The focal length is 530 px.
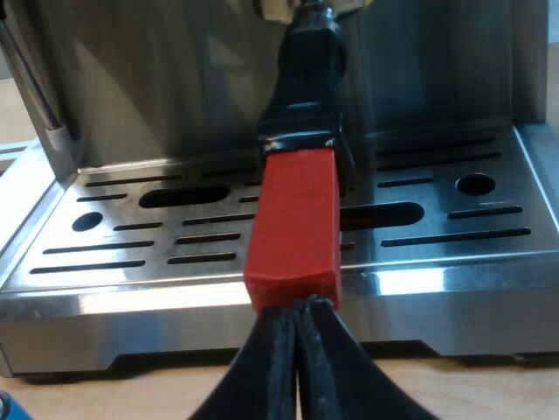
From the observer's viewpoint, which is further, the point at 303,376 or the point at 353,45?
the point at 353,45

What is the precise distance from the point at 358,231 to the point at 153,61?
161 millimetres

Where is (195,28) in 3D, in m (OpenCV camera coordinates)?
(-0.052, -0.108, 0.305)

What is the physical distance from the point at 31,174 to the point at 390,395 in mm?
383

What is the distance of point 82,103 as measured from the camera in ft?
1.112

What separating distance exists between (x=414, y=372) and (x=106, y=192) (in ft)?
0.707

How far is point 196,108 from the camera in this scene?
33.5 centimetres

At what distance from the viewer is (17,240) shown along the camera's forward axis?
0.326 meters

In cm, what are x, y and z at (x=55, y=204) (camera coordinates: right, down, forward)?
(-14.9, -1.0, 34.5)

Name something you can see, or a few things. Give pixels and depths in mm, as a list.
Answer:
- slotted tray [472, 210]: 263 mm
- espresso machine [438, 79]: 308 mm

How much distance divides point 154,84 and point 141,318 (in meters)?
0.146

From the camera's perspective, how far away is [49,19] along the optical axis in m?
0.308

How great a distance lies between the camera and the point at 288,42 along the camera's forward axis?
199mm

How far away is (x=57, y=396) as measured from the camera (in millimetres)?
295

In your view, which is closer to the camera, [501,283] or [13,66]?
[501,283]

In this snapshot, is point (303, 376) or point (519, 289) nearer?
point (303, 376)

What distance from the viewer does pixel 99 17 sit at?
306mm

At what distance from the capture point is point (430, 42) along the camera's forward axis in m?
0.297
